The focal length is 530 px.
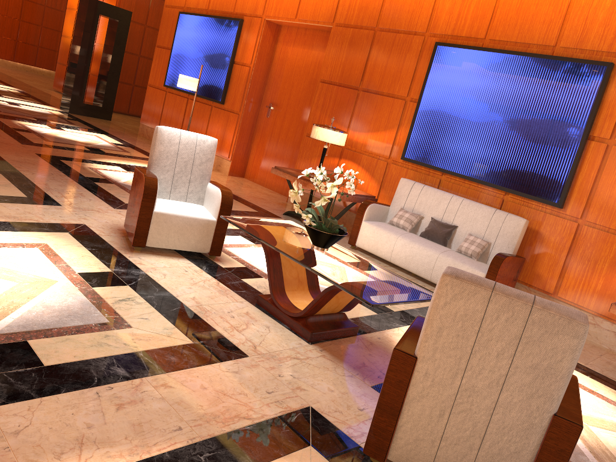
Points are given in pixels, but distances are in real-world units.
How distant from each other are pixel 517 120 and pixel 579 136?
0.65 meters

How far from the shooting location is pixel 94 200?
17.5ft

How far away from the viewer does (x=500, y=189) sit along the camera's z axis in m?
5.72

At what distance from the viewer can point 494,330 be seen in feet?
6.58

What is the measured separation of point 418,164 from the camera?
643 cm

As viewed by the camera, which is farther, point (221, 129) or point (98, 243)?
point (221, 129)

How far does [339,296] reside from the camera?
3479 mm

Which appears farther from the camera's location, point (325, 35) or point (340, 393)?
point (325, 35)

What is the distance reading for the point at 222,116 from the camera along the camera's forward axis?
30.3 ft

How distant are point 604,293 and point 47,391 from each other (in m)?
4.80

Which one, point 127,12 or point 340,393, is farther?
point 127,12

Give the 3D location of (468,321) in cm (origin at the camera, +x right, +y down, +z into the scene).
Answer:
(62, 43, 204)

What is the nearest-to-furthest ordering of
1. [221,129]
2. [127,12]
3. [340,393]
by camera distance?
1. [340,393]
2. [221,129]
3. [127,12]

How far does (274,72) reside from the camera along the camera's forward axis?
29.3 feet

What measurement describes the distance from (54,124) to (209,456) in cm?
891

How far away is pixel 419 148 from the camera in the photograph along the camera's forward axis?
6444 mm

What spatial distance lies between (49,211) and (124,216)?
2.22 ft

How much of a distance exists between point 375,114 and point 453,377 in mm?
5250

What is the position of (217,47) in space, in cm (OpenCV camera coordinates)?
(-159, -284, 935)

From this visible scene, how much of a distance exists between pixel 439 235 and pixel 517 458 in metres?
3.80

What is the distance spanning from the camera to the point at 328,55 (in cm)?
761

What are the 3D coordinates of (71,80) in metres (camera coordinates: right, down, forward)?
(-5.16, -2.83, 11.65)

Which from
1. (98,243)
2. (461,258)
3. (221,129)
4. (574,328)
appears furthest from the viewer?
(221,129)
